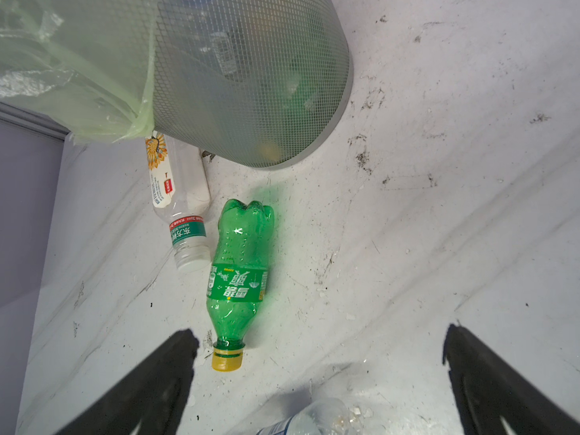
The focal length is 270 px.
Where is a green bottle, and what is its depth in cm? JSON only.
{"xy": [246, 222], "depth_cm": 28.6}
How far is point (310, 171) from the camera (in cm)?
32.5
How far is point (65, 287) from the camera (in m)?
0.531
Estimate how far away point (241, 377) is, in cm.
30.3
